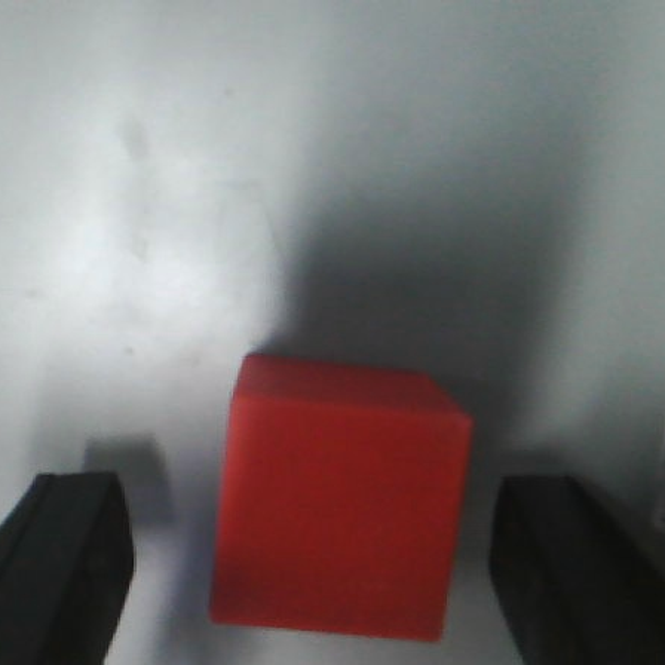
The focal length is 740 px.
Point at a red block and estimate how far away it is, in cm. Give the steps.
Location: (346, 474)
Edges: (223, 487), (458, 513)
Size in the image = sqrt((458 - 223)^2 + (513 - 487)^2) = 236 px
Actual size: about 3.4 cm
Distance = focal length * actual size / size in the image = 740 * 3.4 / 236 = 10.7 cm
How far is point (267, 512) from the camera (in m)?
0.108
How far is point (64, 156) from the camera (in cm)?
13.0
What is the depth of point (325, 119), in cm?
12.9
